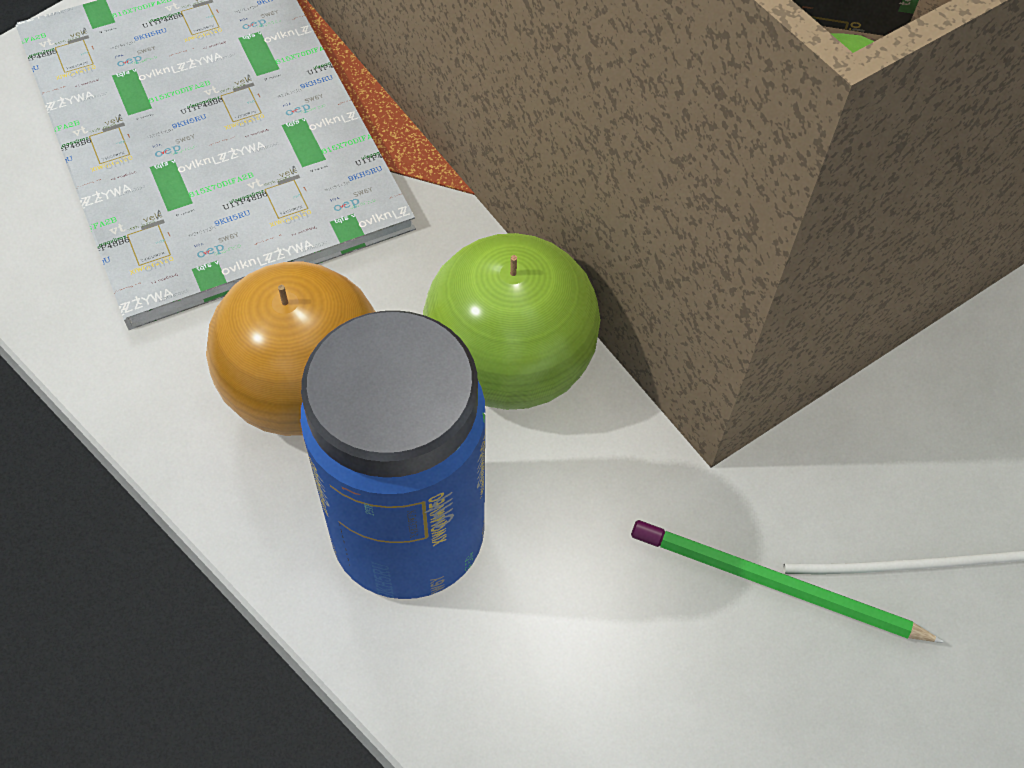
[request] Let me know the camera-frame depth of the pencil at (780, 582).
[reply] about 18.3 inches
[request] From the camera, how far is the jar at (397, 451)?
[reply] about 14.4 inches
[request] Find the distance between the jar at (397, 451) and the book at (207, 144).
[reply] about 10.7 inches
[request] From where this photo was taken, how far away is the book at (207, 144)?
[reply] about 22.5 inches
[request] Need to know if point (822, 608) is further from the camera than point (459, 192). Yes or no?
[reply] no
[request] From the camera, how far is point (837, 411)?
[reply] about 20.3 inches
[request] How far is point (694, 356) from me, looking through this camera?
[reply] about 18.2 inches
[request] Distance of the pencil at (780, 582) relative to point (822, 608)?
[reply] about 0.8 inches
